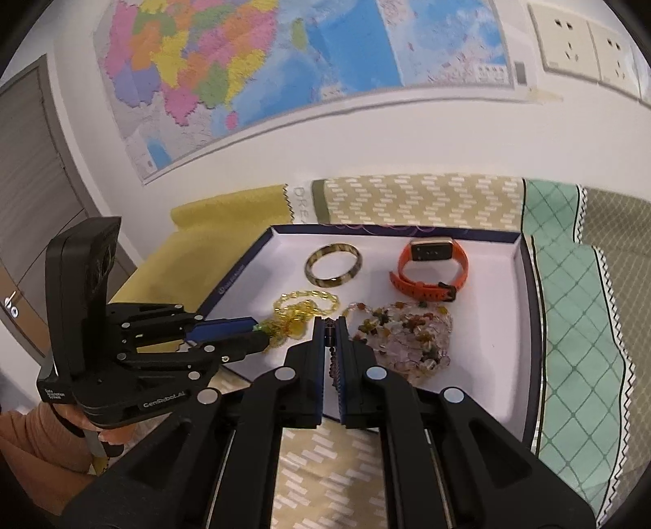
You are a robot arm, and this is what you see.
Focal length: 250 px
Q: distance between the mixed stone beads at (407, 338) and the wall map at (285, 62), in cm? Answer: About 35.4 centimeters
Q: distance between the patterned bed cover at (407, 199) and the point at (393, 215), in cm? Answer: About 3.1 centimeters
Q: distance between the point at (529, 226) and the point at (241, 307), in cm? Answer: About 36.2 centimeters
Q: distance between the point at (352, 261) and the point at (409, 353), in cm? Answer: About 13.0 centimeters
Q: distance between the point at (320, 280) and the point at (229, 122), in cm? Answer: About 32.4 centimeters
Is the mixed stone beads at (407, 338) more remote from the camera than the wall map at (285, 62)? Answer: No
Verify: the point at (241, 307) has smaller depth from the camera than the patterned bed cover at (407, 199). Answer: Yes
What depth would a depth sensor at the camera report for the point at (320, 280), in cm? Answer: About 25.0 centimeters
